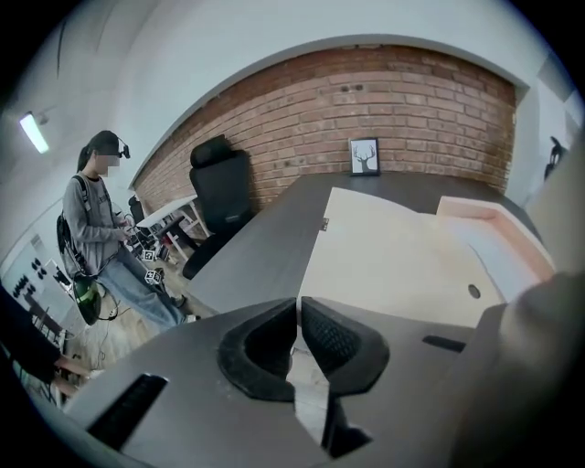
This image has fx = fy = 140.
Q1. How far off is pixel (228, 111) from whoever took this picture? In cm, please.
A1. It's roughly 68.6cm from the lens.

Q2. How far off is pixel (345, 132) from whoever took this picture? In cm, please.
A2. It's roughly 59.9cm from the lens.

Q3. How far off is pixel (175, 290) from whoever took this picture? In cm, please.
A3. It's roughly 119.6cm from the lens.

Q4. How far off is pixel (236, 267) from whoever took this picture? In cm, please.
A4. It's roughly 26.8cm from the lens.

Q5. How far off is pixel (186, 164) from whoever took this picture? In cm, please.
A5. It's roughly 107.5cm from the lens.

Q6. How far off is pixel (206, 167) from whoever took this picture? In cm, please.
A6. It's roughly 85.9cm from the lens.

